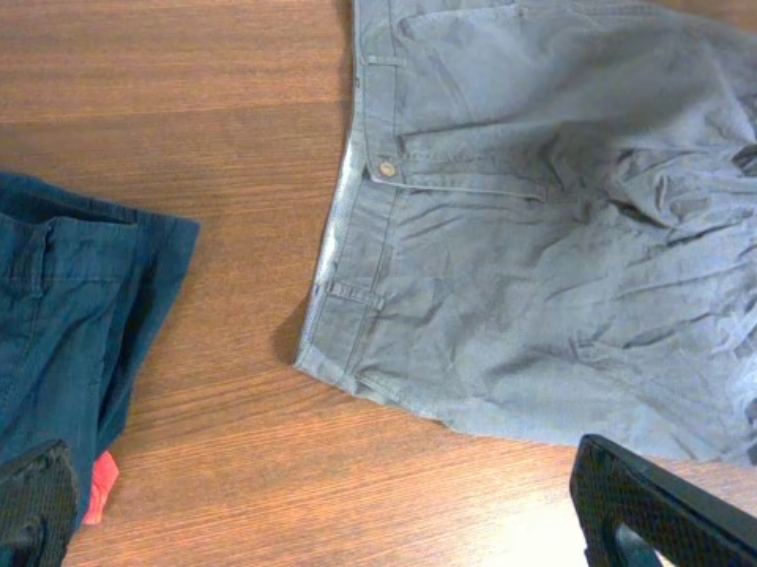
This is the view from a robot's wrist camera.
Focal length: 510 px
tool tip to the grey garment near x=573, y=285 along axis ... 346 millimetres
the grey garment offset from gripper (L/R) ... 222 millimetres to the right
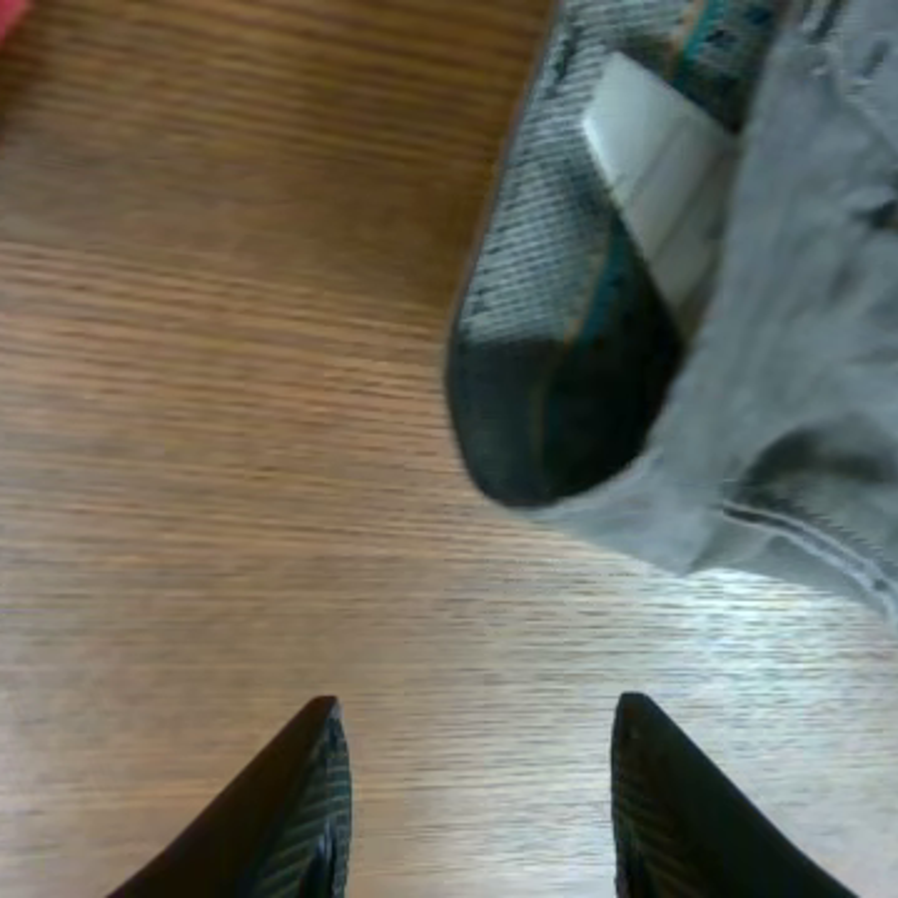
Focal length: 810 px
tool tip to the white tag along axis ... 63 millimetres
the white tag offset from gripper (L/R) ... 28 millimetres to the right
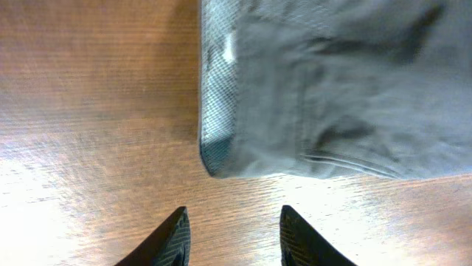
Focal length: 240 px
tool tip to the grey garment near x=355, y=89 along axis ... 65 millimetres
the grey garment near x=355, y=89 offset from gripper (L/R) ... 70 millimetres to the right
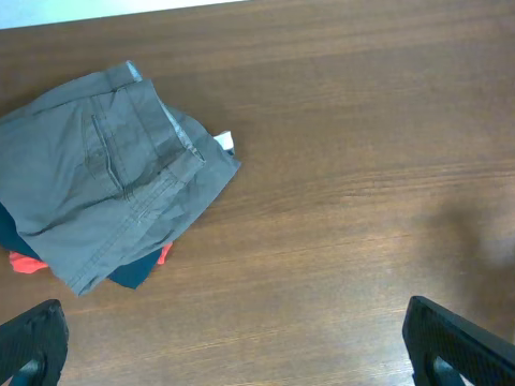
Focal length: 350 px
tool tip to the grey garment near x=104, y=169 along axis ... 337 millimetres
the grey garment near x=104, y=169 offset from gripper (L/R) ... 169 millimetres to the left
